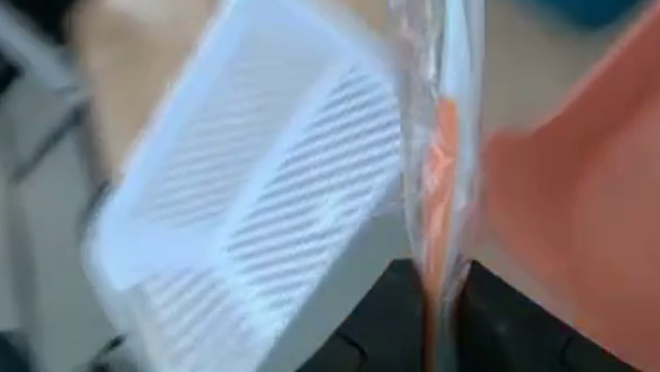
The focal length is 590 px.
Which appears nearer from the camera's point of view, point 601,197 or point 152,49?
point 601,197

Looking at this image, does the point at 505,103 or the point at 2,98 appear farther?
the point at 2,98

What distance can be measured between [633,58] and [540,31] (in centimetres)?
7.8

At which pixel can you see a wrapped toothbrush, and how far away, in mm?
[439,71], 96 mm

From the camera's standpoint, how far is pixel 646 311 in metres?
0.223

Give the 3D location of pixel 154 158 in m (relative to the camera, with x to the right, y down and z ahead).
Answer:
(-0.106, -0.017, 0.365)

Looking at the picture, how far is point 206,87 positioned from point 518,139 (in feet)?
0.630

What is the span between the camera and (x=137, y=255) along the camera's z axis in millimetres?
364

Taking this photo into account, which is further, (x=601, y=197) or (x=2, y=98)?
(x=2, y=98)

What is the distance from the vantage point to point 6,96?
673 mm

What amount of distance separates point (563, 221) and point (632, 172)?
37mm

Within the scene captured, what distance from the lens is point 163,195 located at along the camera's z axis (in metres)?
0.376

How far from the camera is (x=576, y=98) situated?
0.729 feet

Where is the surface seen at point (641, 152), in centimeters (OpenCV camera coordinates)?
(13.4, -1.4, 24.3)

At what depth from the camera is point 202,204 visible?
0.372 metres

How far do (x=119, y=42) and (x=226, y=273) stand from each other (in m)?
0.283

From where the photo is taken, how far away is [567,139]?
23.3 cm

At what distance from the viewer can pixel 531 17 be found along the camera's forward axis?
29.4 centimetres
